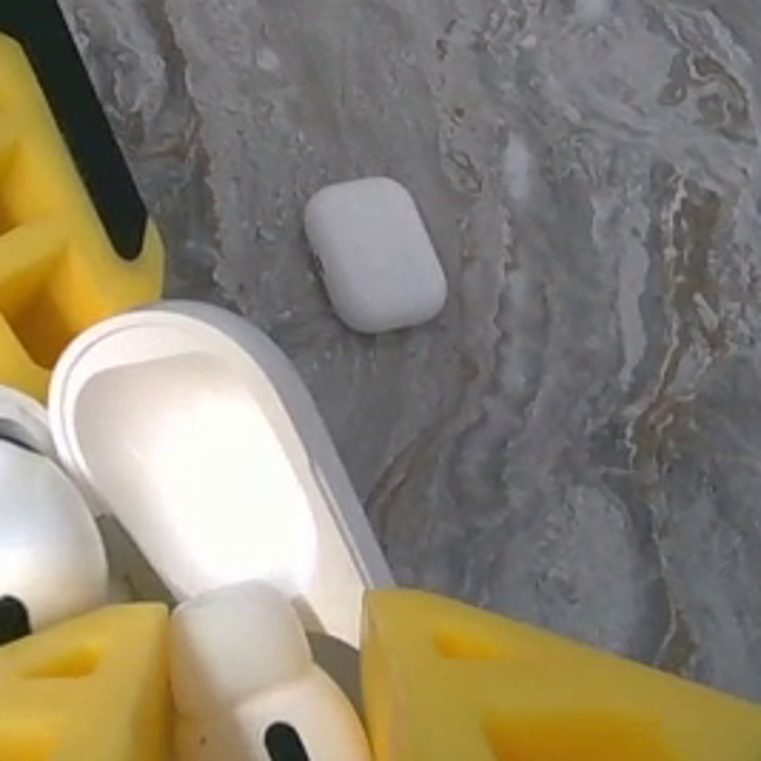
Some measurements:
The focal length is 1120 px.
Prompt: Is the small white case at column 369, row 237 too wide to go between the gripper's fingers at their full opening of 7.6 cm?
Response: No.

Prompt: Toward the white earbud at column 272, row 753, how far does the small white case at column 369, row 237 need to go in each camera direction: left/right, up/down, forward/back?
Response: Left 4.1 cm, down 3.5 cm and back 32.9 cm.

